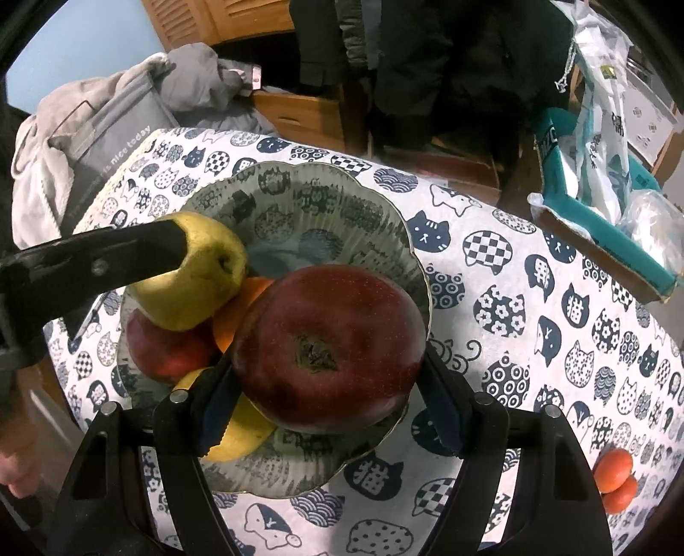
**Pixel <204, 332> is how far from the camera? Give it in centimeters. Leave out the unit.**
16.0

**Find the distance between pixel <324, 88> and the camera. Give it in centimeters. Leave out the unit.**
56.0

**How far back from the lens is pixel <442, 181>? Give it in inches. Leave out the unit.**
19.2

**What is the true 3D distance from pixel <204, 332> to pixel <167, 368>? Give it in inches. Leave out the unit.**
1.5

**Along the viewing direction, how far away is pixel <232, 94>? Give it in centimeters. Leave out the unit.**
56.9

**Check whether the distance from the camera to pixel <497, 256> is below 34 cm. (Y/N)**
Y

